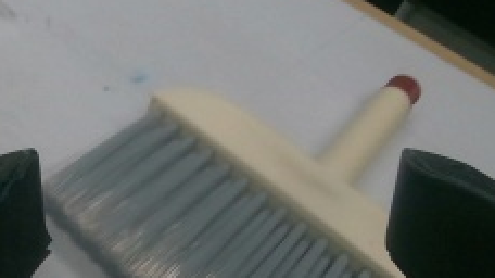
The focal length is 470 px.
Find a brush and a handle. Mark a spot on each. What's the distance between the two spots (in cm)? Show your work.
Brush: pixel (226, 222), depth ≈ 17.7 cm
Handle: pixel (374, 124), depth ≈ 26.0 cm
Offset in the image plane ≈ 10.0 cm
Depth offset = 26.0 − 17.7 = 8.3 cm
Distance = √(offset in the image plane² + depth offset²) = √(10.0² + 8.3²) = 13.0 cm
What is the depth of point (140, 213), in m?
0.171
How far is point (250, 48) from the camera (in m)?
0.312
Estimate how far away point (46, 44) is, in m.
0.248
